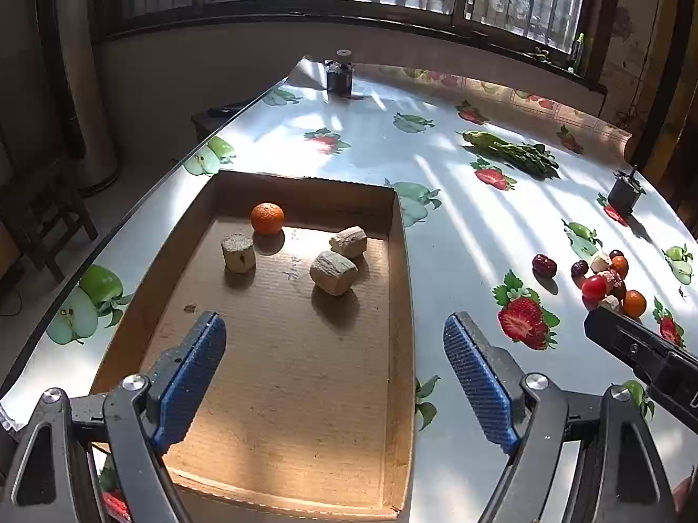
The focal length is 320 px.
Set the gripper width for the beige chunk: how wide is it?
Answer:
29 millimetres
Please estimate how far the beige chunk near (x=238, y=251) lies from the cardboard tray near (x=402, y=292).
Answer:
143 millimetres
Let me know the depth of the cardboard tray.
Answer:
254 millimetres
